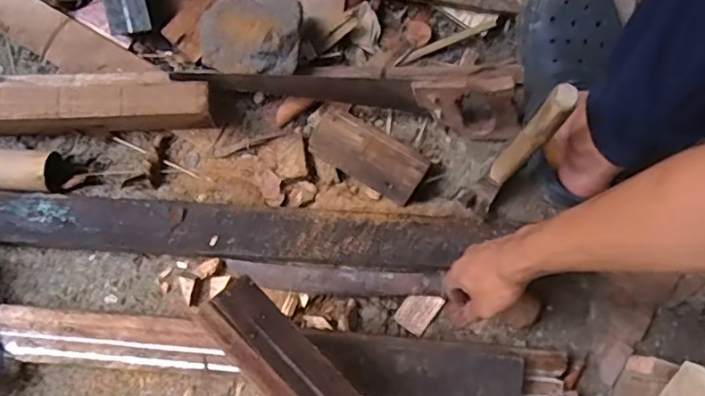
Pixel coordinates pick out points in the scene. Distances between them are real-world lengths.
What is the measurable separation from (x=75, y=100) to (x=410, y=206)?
1.349 ft

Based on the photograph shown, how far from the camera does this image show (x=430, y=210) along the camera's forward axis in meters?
0.746

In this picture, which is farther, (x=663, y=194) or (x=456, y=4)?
(x=456, y=4)

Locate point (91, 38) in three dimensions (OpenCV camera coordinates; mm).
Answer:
(-325, -198, 752)

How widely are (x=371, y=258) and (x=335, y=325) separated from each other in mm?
107

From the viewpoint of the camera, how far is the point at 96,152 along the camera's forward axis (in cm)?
76.2

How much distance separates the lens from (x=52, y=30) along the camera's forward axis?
2.471ft

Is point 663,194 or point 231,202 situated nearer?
point 663,194

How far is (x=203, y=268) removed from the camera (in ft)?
2.345

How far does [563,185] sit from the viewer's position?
0.707 meters

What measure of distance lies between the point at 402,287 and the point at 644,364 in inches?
11.03

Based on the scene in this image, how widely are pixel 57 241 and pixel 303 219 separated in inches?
11.08

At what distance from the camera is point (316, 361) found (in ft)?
1.798

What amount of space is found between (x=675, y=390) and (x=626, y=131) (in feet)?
0.803

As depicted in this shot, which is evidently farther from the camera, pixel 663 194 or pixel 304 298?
pixel 304 298

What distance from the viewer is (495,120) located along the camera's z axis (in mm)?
732

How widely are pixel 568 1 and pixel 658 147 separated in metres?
0.222

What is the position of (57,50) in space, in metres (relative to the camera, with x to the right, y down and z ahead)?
(-0.368, -0.184, 0.754)

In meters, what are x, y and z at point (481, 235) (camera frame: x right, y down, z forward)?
(0.147, 0.043, 0.691)

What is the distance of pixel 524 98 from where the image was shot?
0.740m

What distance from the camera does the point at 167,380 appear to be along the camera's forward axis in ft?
2.295
